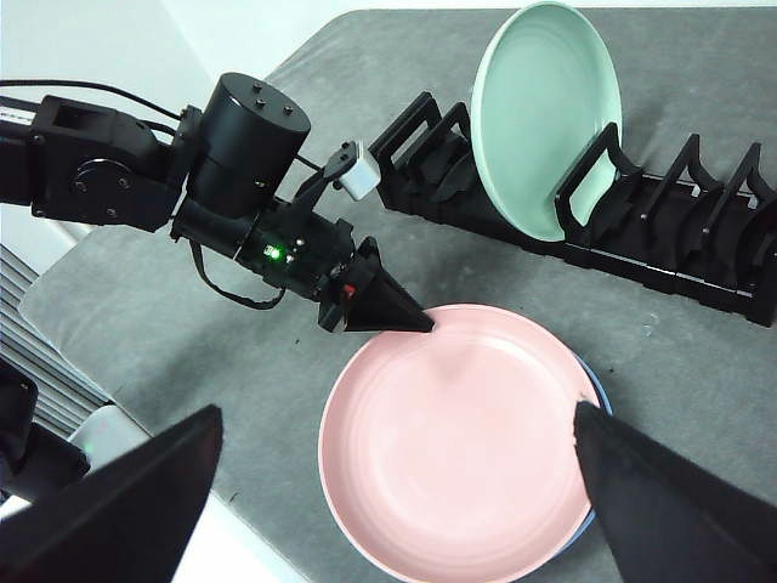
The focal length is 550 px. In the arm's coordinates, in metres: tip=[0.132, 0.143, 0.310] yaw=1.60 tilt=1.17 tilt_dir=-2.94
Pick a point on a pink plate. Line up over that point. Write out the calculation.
Pink plate: at (455, 456)
Spot straight below the gripper: below the image
Gap right in the image ≈ -0.063 m
Gap up in the image ≈ 0.137 m
Image right, in the arm's axes = (cos(yaw), sin(yaw)) = (cos(1.60), sin(1.60)) = (-0.029, 1.000)
Image up, in the arm's axes = (-sin(yaw), cos(yaw)) = (-1.000, -0.029)
Move = gap right × image right + gap up × image up = -0.063 × (-0.029, 1.000) + 0.137 × (-1.000, -0.029) = (-0.135, -0.067) m
Target = tip + move = (0.132, 0.143) + (-0.135, -0.067) = (-0.003, 0.076) m
Length of the move = √((-0.135)² + (-0.067)²) = 0.151 m
Lined up already (within 0.02 m)? 0.151 ≥ 0.02, so no
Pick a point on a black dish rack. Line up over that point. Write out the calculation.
Black dish rack: at (716, 260)
Spot straight below the gripper: below the image
Gap right in the image ≈ 0.166 m
Gap up in the image ≈ 0.259 m
Image right, in the arm's axes = (cos(yaw), sin(yaw)) = (cos(1.60), sin(1.60)) = (-0.029, 1.000)
Image up, in the arm's axes = (-sin(yaw), cos(yaw)) = (-1.000, -0.029)
Move = gap right × image right + gap up × image up = 0.166 × (-0.029, 1.000) + 0.259 × (-1.000, -0.029) = (-0.264, 0.158) m
Target = tip + move = (0.132, 0.143) + (-0.264, 0.158) = (-0.132, 0.301) m
Length of the move = √((-0.264)² + 0.158²) = 0.308 m
Lined up already (within 0.02 m)? 0.308 ≥ 0.02, so no
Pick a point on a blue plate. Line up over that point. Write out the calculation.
Blue plate: at (600, 391)
Spot straight below the gripper: below the image
Gap right in the image ≈ 0.052 m
Gap up in the image ≈ 0.162 m
Image right, in the arm's axes = (cos(yaw), sin(yaw)) = (cos(1.60), sin(1.60)) = (-0.029, 1.000)
Image up, in the arm's axes = (-sin(yaw), cos(yaw)) = (-1.000, -0.029)
Move = gap right × image right + gap up × image up = 0.052 × (-0.029, 1.000) + 0.162 × (-1.000, -0.029) = (-0.164, 0.047) m
Target = tip + move = (0.132, 0.143) + (-0.164, 0.047) = (-0.032, 0.190) m
Length of the move = √((-0.164)² + 0.047²) = 0.171 m
Lined up already (within 0.02 m)? 0.171 ≥ 0.02, so no
